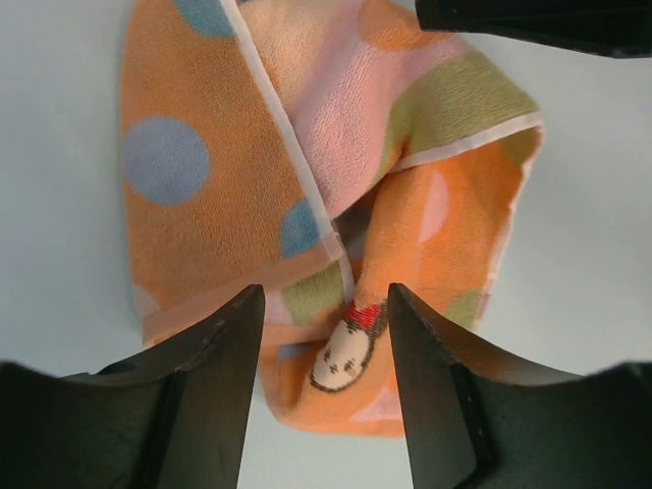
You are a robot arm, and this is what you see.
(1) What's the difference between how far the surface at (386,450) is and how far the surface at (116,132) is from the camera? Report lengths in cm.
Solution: 6.3 centimetres
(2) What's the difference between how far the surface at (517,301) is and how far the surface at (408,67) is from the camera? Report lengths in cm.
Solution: 9.3 centimetres
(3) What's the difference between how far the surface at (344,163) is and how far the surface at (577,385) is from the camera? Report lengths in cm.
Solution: 14.4 centimetres
